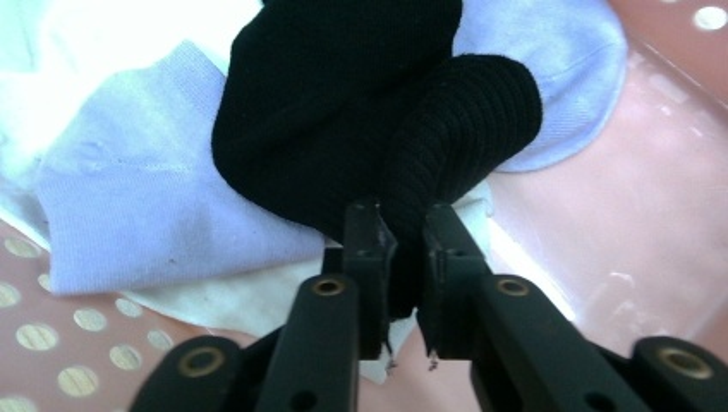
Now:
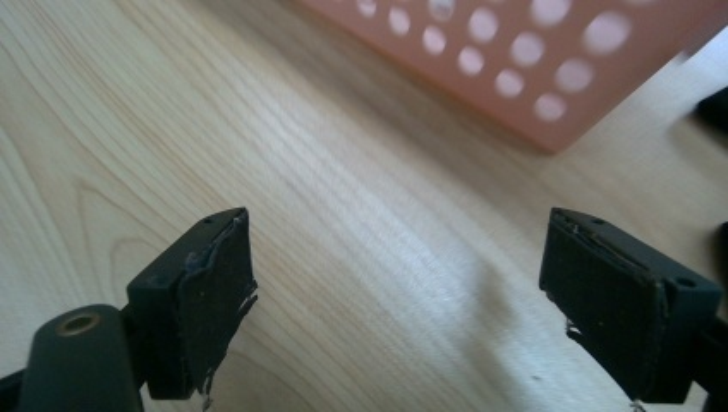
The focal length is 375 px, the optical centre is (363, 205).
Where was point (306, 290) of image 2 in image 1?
out of view
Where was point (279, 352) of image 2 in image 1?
out of view
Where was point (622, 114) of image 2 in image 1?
out of view
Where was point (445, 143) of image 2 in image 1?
out of view
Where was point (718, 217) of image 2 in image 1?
out of view
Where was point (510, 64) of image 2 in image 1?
out of view
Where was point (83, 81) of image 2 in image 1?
out of view
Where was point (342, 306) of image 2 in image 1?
out of view
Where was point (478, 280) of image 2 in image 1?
out of view
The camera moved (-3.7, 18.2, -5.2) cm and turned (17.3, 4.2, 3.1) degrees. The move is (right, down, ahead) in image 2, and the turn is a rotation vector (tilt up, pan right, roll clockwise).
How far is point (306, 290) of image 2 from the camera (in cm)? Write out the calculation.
Same point in image 1: out of view, so can't triangulate
Estimated depth ≈ 12.2 cm
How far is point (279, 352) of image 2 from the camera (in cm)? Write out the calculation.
Same point in image 1: out of view, so can't triangulate
Estimated depth ≈ 11.6 cm
